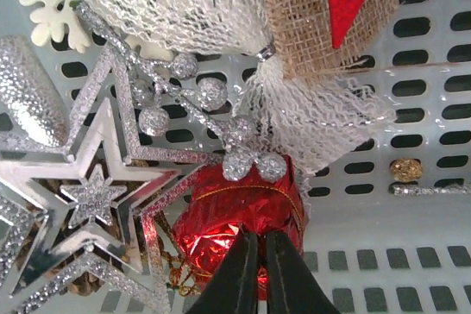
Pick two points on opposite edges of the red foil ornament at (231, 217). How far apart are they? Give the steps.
Real span ~ 4.2 cm
Edge pixels: (174, 237), (299, 194)
Apparent span = sqrt((299 - 174)**2 + (237 - 194)**2) = 132 px
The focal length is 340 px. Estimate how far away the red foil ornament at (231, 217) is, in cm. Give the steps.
Depth = focal length * real span / apparent span = 340 * 4.2 / 132 = 10.8 cm
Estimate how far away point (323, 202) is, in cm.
13.6
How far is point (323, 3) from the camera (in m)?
0.09
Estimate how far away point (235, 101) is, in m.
0.12
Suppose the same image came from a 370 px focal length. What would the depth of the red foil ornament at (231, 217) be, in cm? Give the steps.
Depth = focal length * real span / apparent span = 370 * 4.2 / 132 = 11.8 cm
